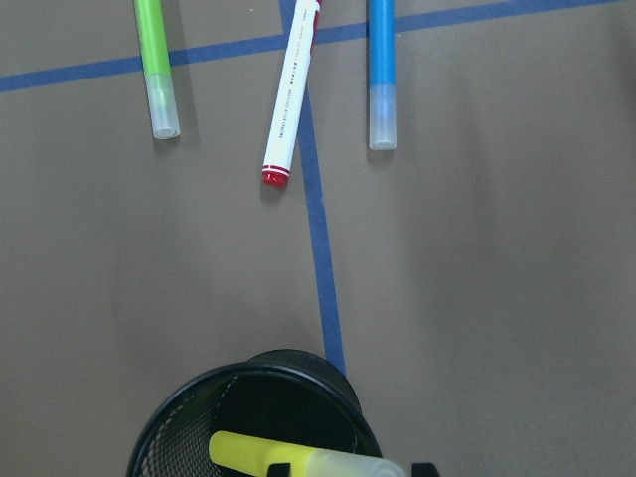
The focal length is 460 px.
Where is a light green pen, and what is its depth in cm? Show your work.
Pixel: (162, 103)
Opposite edges: (144, 70), (169, 66)
Apparent size = √((169 − 144)² + (70 − 66)²) = 25 px
Actual size ≈ 1.4 cm
Depth = focal length × actual size ÷ apparent size = 460 × 1.4 ÷ 25 = 25.8 cm
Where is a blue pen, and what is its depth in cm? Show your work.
Pixel: (383, 123)
Opposite edges: (370, 75), (395, 75)
Apparent size = 395 − 370 = 25 px
Actual size ≈ 1.4 cm
Depth = focal length × actual size ÷ apparent size = 460 × 1.4 ÷ 25 = 25.8 cm
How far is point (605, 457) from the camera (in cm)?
23.9
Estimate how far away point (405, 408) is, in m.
0.246
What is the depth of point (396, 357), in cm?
25.1
